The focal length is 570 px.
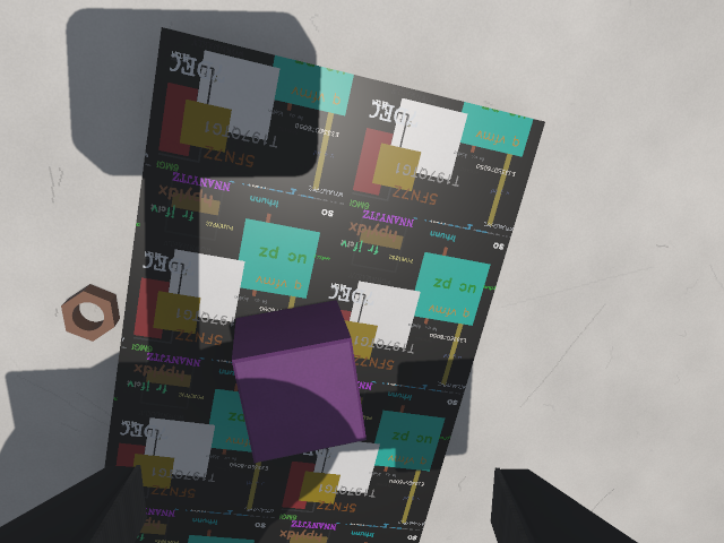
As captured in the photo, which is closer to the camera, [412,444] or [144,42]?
[144,42]

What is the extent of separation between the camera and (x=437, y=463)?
0.758ft

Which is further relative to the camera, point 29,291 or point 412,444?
point 412,444

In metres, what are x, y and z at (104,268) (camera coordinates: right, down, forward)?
(-0.090, -0.001, 0.197)

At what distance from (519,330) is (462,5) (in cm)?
12.4

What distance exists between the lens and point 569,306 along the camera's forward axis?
0.766 feet

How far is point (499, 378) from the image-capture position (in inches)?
9.35

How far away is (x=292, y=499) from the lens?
224 millimetres

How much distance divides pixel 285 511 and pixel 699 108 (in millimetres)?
222

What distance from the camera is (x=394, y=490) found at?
0.759ft

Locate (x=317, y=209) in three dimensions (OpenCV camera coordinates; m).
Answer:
(-0.015, -0.021, 0.193)

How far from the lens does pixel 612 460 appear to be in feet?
0.853

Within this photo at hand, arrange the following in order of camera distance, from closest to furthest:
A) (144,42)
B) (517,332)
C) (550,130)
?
1. (144,42)
2. (550,130)
3. (517,332)

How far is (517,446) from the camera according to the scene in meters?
0.249

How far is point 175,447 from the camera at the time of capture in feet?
0.687

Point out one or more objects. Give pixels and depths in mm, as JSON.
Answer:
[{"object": "book", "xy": [296, 230], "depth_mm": 194}, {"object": "block", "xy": [296, 380], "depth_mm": 171}, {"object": "nut", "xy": [84, 325], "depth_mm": 197}]

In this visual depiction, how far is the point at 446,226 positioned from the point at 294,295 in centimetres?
5.9

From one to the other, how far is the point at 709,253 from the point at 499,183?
0.339ft
